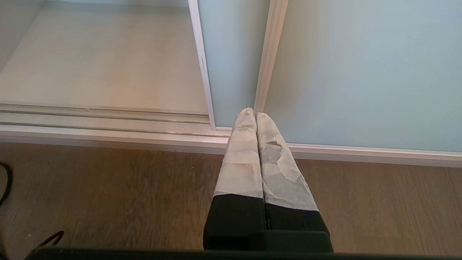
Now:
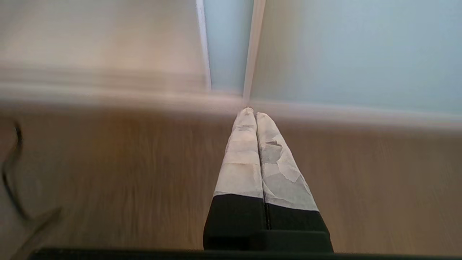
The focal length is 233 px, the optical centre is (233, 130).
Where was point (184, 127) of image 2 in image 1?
[186, 168]
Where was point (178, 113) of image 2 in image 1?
[180, 153]
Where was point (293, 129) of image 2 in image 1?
[307, 168]
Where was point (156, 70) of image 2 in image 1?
[156, 106]
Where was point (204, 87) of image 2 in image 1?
[208, 127]
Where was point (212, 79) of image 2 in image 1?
[215, 119]
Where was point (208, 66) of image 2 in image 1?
[211, 109]
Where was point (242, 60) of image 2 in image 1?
[248, 104]
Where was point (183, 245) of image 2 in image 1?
out of view
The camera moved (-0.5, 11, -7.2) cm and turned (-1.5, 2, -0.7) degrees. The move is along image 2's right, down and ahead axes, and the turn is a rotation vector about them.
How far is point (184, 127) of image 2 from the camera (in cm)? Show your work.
In image 1: (186, 168)
Lens distortion: small
Corrected for the turn = (186, 168) rotated by (1.5, -2, 0.7) degrees = (177, 161)
Shift in y = 161 − 127 = 34 px
Pixels from centre = 161 − 130 = 31 px
Depth = (focal length × move down − pixels from centre × move ahead) / shift = (233 × 11 − 31 × (-7.2)) / 34 = (2563 − (-223.2)) / 34 = 2786.2 / 34 = 81.9 cm
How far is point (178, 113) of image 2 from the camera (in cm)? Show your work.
In image 1: (180, 153)
Lens distortion: small
Corrected for the turn = (180, 153) rotated by (1.5, -2, 0.7) degrees = (171, 146)
Shift in y = 146 − 113 = 33 px
Pixels from centre = 146 − 130 = 16 px
Depth = (focal length × move down − pixels from centre × move ahead) / shift = (233 × 11 − 16 × (-7.2)) / 33 = (2563 − (-115.2)) / 33 = 2678.2 / 33 = 81.2 cm
